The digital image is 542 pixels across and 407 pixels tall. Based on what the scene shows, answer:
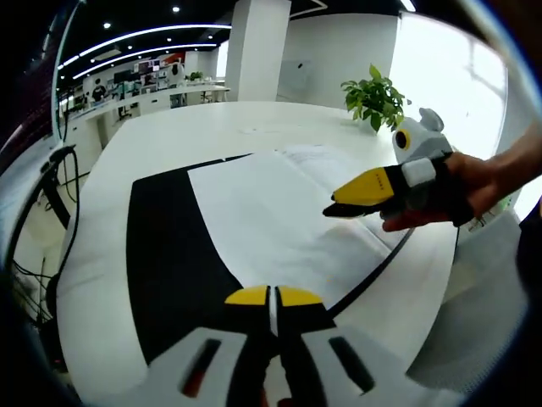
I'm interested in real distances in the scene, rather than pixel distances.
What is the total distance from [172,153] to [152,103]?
1.965m

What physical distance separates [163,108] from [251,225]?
87.88 inches

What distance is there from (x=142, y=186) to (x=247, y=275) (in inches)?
9.41

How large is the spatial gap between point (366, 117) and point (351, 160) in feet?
1.791

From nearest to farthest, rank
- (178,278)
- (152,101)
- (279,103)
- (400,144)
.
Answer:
(178,278), (400,144), (279,103), (152,101)

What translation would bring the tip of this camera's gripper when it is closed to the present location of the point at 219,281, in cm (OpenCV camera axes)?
(-5.5, 1.6, 3.9)

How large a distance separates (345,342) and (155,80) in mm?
4808

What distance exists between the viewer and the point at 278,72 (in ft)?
7.973

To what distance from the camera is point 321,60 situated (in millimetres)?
2216

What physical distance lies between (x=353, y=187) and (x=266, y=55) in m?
3.047

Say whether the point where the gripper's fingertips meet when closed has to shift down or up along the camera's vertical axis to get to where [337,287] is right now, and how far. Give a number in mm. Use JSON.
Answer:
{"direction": "down", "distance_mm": 27}

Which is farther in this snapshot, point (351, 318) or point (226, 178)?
point (226, 178)

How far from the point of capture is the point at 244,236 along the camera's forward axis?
19.9 cm

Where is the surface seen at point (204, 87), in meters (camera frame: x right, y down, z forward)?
(-0.972, -1.642, 2.010)

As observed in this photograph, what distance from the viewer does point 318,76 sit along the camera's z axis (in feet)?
7.857

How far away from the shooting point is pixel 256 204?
24.3 cm

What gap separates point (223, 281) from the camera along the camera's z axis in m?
0.155

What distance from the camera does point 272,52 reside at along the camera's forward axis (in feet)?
6.920

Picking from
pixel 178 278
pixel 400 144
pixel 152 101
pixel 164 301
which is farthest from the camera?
pixel 152 101

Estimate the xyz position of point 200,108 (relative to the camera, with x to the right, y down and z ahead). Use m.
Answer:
(-0.360, -0.472, 0.740)

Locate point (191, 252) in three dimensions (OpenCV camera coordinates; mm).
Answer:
(-88, 53, 174)

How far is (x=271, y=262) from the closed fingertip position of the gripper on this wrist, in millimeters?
62

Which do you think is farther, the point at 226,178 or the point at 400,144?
the point at 226,178

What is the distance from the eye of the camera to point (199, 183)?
268 millimetres

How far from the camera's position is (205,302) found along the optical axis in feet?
0.445

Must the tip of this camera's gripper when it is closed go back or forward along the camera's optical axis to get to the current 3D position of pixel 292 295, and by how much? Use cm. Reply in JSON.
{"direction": "back", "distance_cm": 2.1}
